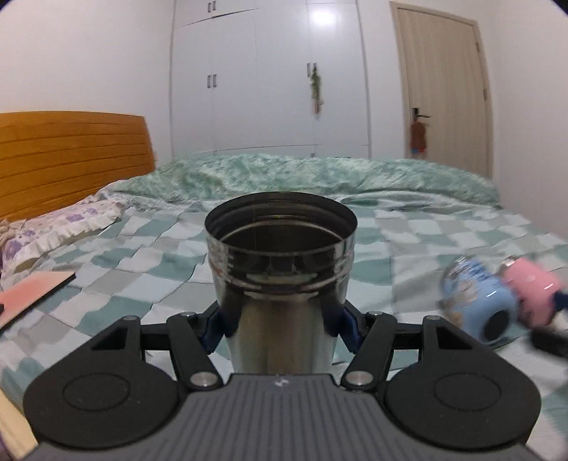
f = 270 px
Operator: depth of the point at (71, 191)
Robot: 1.05 metres
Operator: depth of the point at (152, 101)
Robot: 1.85 metres
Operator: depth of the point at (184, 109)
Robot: 2.13 metres
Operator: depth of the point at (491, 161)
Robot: 1.85 metres
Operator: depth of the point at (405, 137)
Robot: 1.94 metres
